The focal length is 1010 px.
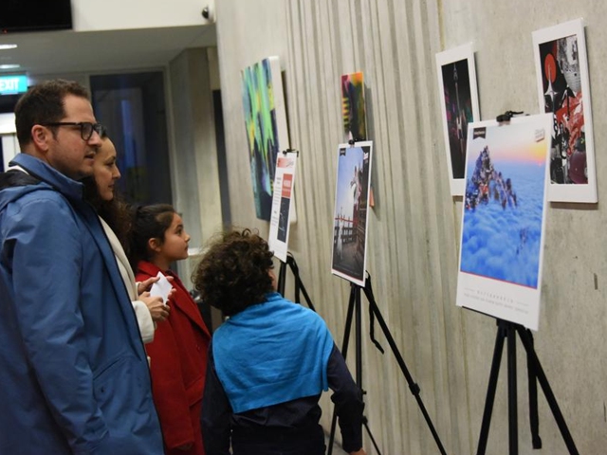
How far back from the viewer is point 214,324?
9022mm

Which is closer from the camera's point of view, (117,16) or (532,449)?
(532,449)

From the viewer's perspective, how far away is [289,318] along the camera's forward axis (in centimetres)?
325

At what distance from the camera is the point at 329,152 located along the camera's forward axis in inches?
218

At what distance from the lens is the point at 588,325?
10.3 feet

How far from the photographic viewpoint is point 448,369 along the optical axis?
13.8 ft

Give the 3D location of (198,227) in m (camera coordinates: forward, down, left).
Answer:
(10.98, -0.01, 1.14)

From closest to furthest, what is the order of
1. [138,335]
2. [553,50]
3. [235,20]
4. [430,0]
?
[138,335]
[553,50]
[430,0]
[235,20]

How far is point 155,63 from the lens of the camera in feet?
37.0

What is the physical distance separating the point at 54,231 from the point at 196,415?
1484 mm

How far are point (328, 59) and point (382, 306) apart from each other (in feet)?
4.64

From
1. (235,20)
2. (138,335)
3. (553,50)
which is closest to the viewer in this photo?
(138,335)

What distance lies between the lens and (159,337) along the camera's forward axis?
3.66m

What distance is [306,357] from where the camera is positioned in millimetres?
3219

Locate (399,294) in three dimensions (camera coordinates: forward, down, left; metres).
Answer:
(4.66, 0.31, -0.45)

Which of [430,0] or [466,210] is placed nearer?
[466,210]

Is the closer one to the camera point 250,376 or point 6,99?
point 250,376

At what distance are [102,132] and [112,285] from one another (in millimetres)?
529

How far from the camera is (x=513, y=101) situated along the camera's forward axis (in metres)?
3.45

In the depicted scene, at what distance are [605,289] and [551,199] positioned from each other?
1.31ft

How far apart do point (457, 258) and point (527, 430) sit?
75 cm

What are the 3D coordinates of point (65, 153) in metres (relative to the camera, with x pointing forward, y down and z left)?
(2.66, -0.20, 0.63)

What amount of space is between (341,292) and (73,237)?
3151mm
